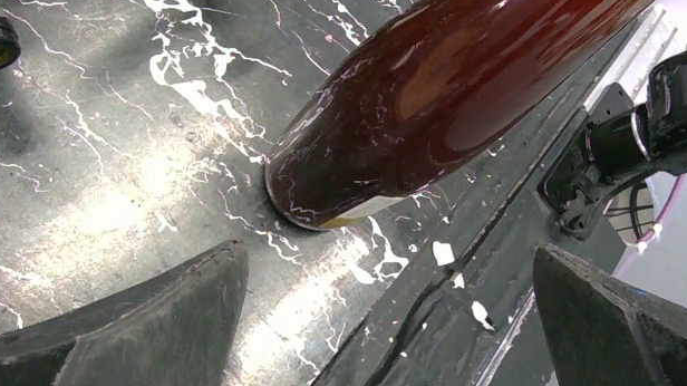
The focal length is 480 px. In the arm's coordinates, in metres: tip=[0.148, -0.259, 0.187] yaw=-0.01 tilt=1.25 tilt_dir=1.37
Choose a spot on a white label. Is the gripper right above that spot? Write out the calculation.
White label: at (379, 202)
Going straight down, the gripper lands at: (247, 303)
Error right in the image ≈ 0.038 m
Error up in the image ≈ 0.043 m
Image right, in the arm's axes = (cos(yaw), sin(yaw)) = (cos(-0.01), sin(-0.01)) = (1.000, -0.010)
Image up, in the arm's axes = (-sin(yaw), cos(yaw)) = (0.010, 1.000)
Move = error right × image right + error up × image up = 0.038 × (1.000, -0.010) + 0.043 × (0.010, 1.000) = (0.038, 0.043) m
Goal = tip + move = (0.148, -0.259) + (0.038, 0.043) = (0.186, -0.216) m
Length of the move = √(0.038² + 0.043²) = 0.057 m
Lined up (within 0.02 m)? 0.057 ≥ 0.02, so no
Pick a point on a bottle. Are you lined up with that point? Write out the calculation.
Bottle: at (462, 63)
Going straight down, the gripper lands at: (247, 303)
Error right in the image ≈ 0.019 m
Error up in the image ≈ 0.064 m
Image right, in the arm's axes = (cos(yaw), sin(yaw)) = (cos(-0.01), sin(-0.01)) = (1.000, -0.010)
Image up, in the arm's axes = (-sin(yaw), cos(yaw)) = (0.010, 1.000)
Move = error right × image right + error up × image up = 0.019 × (1.000, -0.010) + 0.064 × (0.010, 1.000) = (0.020, 0.064) m
Goal = tip + move = (0.148, -0.259) + (0.020, 0.064) = (0.168, -0.195) m
Length of the move = √(0.020² + 0.064²) = 0.067 m
Lined up (within 0.02 m)? 0.067 ≥ 0.02, so no
